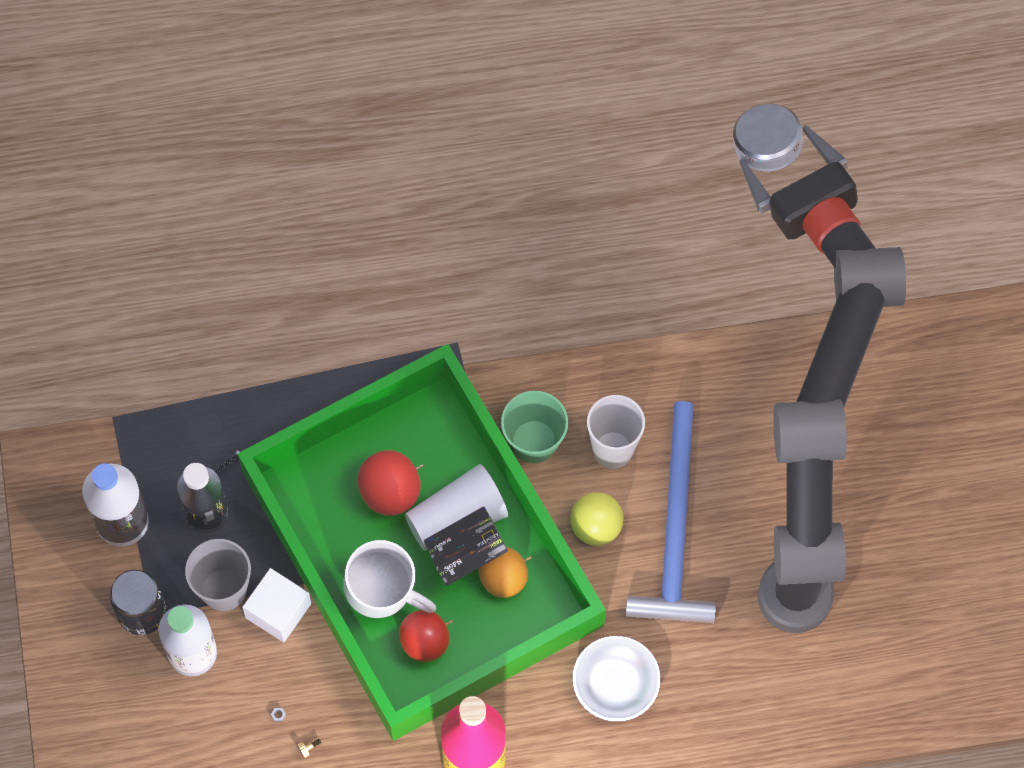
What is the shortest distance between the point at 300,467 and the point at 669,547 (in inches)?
18.87

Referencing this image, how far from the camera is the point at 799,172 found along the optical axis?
15.737 ft

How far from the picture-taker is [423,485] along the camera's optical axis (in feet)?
12.720

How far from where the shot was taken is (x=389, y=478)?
12.450ft

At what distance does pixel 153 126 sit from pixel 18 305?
1.184 feet

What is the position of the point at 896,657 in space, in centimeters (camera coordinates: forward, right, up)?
(380.7, 47.9, -34.0)

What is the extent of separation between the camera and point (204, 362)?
468.4cm

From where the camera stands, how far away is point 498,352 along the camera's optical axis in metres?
4.692

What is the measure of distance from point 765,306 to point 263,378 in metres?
0.780

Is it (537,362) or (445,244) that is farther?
(445,244)

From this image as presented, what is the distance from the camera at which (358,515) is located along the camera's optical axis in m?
3.863

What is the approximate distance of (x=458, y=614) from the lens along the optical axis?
3.820 meters

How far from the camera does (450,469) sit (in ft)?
12.744

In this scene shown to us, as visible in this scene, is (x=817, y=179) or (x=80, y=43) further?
(x=80, y=43)

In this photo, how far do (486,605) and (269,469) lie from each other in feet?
1.079

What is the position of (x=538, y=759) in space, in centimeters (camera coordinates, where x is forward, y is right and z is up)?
(376.1, 3.3, -46.2)

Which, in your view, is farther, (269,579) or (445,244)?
(445,244)
